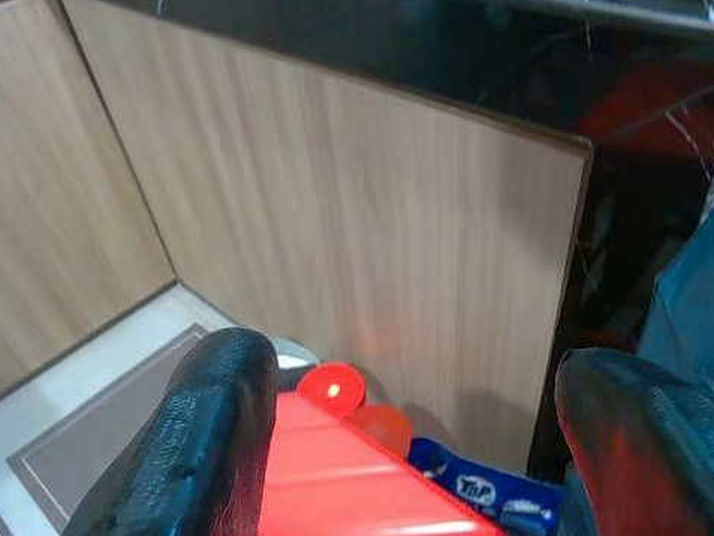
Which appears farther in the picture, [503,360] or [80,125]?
[80,125]

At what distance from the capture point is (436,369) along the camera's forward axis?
2.543 feet

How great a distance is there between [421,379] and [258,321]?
41.6cm

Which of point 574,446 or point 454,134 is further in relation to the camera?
point 454,134

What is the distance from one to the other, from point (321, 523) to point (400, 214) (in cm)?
36.7

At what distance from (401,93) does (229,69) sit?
28.7 cm

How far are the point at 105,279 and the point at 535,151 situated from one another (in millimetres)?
1009

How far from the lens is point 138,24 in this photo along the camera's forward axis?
84.1 centimetres

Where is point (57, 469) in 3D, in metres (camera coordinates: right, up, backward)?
(-0.536, -0.361, -1.059)

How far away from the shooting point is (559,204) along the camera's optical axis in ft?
1.61

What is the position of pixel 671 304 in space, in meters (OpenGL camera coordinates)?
(0.204, -0.024, -0.378)

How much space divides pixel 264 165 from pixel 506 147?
1.312 ft

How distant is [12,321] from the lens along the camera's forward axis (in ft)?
3.78

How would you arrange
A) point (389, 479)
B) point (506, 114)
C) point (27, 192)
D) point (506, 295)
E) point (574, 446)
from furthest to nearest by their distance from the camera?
1. point (27, 192)
2. point (506, 295)
3. point (506, 114)
4. point (389, 479)
5. point (574, 446)

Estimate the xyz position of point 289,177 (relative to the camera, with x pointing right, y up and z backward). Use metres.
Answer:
(-0.085, 0.116, -0.779)

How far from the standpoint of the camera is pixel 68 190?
1109 millimetres

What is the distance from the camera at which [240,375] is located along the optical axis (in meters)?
0.08

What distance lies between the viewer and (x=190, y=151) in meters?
0.94

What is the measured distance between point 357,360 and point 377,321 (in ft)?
0.43

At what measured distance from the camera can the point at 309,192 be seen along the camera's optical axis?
0.76m

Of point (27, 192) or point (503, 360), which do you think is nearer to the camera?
point (503, 360)

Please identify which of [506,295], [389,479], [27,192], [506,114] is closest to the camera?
[389,479]

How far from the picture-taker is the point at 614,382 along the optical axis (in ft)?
0.27
